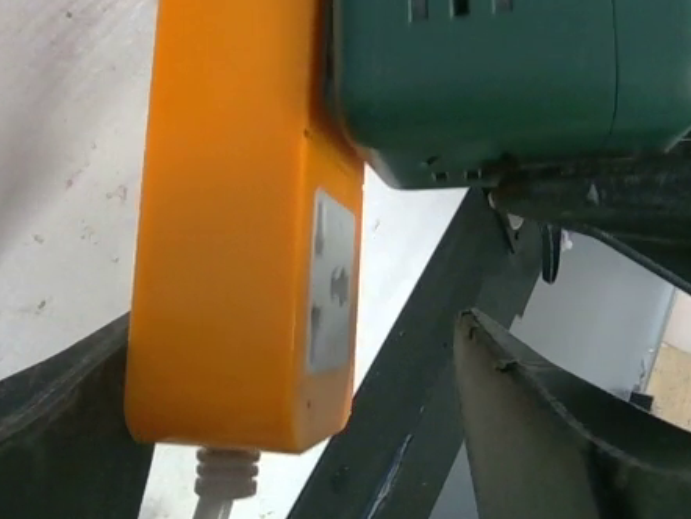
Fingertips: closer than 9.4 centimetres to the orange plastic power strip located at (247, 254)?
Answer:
yes
